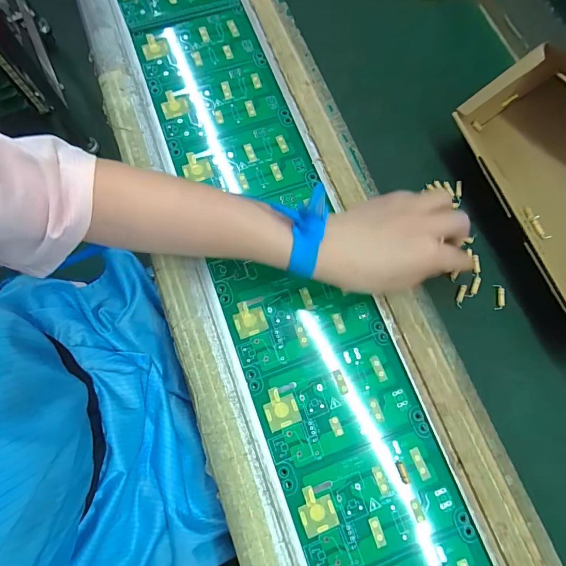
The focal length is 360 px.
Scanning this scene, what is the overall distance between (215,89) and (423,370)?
1.218 ft

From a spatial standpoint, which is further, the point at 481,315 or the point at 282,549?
the point at 481,315

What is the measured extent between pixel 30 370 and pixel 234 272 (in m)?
0.177

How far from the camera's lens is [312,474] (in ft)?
1.002

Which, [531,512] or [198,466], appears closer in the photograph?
[531,512]

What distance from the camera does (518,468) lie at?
12.03 inches

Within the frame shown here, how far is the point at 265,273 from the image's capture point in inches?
13.79

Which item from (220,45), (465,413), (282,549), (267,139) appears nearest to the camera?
(282,549)

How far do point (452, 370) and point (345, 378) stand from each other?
9.4cm

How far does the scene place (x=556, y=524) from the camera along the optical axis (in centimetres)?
29.4

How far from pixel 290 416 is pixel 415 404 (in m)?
0.112

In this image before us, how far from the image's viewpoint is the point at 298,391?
0.323m

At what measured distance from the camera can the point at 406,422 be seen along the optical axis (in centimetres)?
31.8

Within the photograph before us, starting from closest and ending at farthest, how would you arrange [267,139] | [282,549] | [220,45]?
[282,549] → [267,139] → [220,45]

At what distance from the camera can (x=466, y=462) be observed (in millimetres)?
303

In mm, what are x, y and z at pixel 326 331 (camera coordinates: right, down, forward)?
(40, 46, 339)

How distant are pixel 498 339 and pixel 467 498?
13.9 centimetres

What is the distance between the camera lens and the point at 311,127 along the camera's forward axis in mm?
390

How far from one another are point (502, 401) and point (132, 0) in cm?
59.7

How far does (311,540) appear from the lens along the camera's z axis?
292 mm

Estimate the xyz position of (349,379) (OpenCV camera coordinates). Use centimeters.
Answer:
(6.1, 8.8, 32.8)

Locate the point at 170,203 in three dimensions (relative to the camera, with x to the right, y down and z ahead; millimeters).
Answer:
(-85, -60, 274)

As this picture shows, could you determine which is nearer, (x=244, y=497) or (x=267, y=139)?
(x=244, y=497)
